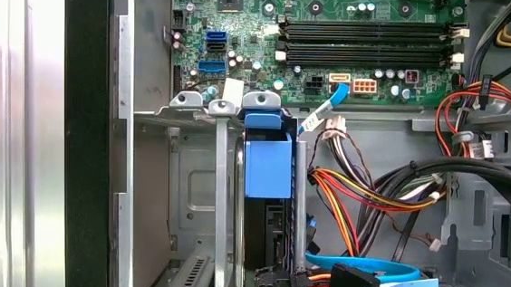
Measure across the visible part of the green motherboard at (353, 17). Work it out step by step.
Actual span ≈ 24.2 cm
Opposite edges: (174, 15), (463, 19)
Apparent span = √((463 - 174)² + (19 - 15)²) = 289 px
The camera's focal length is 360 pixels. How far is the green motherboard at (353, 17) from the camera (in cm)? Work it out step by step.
Depth = focal length · actual span / apparent span = 360 · 24.2 / 289 = 30.1 cm
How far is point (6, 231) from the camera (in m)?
0.328
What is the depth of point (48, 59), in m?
0.324
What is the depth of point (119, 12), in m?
0.153
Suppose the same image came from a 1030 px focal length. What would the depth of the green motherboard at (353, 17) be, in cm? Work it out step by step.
Depth = focal length · actual span / apparent span = 1030 · 24.2 / 289 = 86.2 cm
